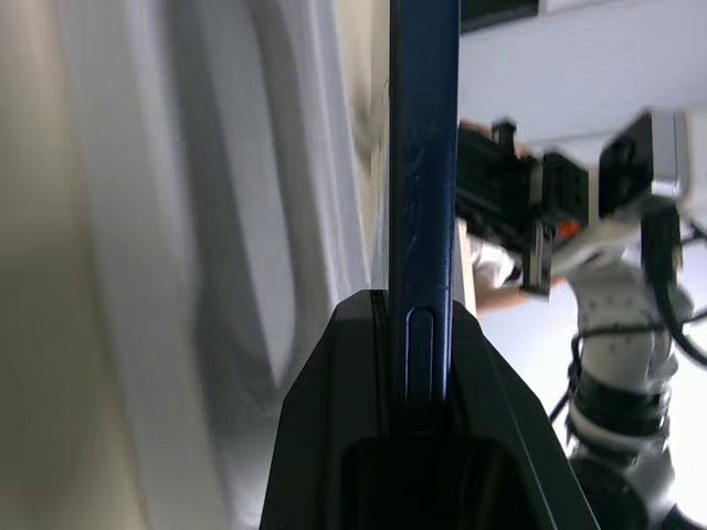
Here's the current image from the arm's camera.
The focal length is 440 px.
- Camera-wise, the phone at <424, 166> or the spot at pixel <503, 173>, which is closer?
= phone at <424, 166>
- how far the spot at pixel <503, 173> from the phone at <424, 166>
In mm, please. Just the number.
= 170
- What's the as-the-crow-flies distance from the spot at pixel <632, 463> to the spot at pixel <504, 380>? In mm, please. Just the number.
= 305
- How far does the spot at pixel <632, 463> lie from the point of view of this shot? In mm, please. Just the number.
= 294
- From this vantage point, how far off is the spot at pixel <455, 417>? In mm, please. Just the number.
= 61
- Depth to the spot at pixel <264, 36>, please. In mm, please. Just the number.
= 146
